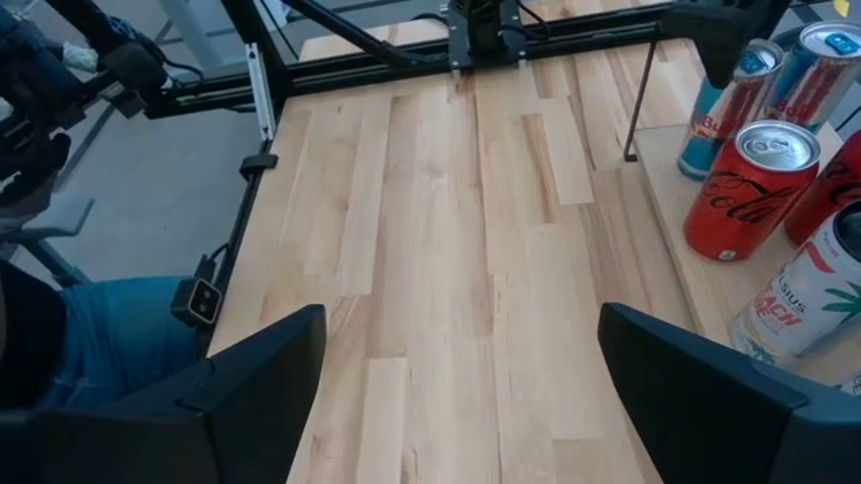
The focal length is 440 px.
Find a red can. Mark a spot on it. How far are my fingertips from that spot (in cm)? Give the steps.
Where the fingertips would meet: pixel (468, 318), depth: about 10.9 cm
Red can: pixel (767, 163), depth: about 31.5 cm
Ahead = object depth - fingertip depth = 31.5 - 10.9 = 20.6 cm
Right of the fingertips: about 24.0 cm
Down from the fingertips: about -7.8 cm
Total distance = sqrt(ahead^2 + right^2 + down^2) = sqrt(20.6^2 + 24.0^2 + (-7.8)^2) = 32.6 cm
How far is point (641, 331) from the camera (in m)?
0.09
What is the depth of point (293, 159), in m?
0.68
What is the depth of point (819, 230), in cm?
25.7
